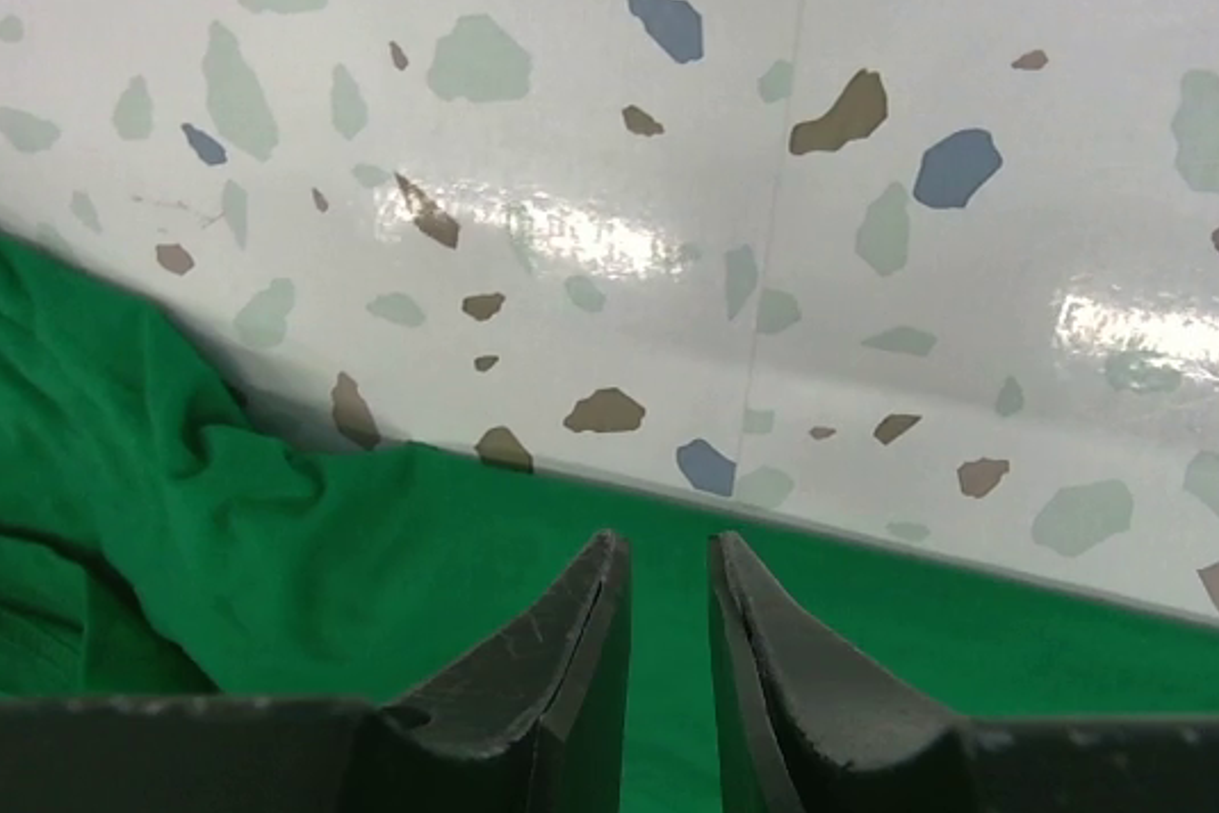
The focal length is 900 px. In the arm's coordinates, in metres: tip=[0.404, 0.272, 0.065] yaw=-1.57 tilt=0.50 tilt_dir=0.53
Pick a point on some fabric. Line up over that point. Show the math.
Fabric: at (126, 543)
Spot straight below the gripper: (731, 421)
Gap right in the image ≈ -0.161 m
Gap up in the image ≈ -0.048 m
Image right, in the arm's axes = (cos(yaw), sin(yaw)) = (cos(-1.57), sin(-1.57)) = (0.001, -1.000)
Image up, in the arm's axes = (-sin(yaw), cos(yaw)) = (1.000, 0.001)
Move = gap right * image right + gap up * image up = -0.161 * (0.001, -1.000) + (-0.048) * (1.000, 0.001) = (-0.048, 0.161) m
New position = tip + move = (0.404, 0.272) + (-0.048, 0.161) = (0.356, 0.433) m
Length of the move = sqrt((-0.048)^2 + 0.161^2) = 0.168 m
Lined up before the move (within 0.02 m)? 0.168 >= 0.02, so no
